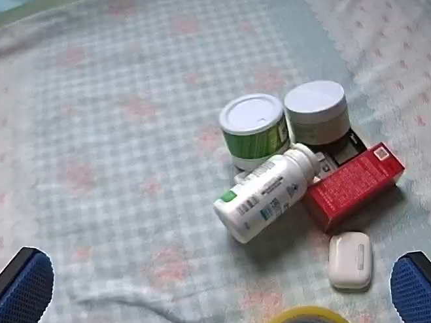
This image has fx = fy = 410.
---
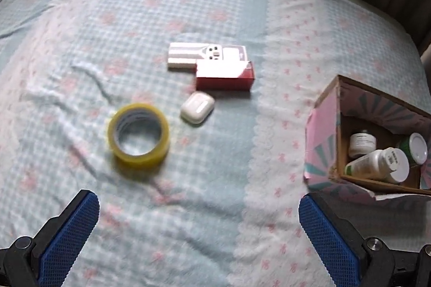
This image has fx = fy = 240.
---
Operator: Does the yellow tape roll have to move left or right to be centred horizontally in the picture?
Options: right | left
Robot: right
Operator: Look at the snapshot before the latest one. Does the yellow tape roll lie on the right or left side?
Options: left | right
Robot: right
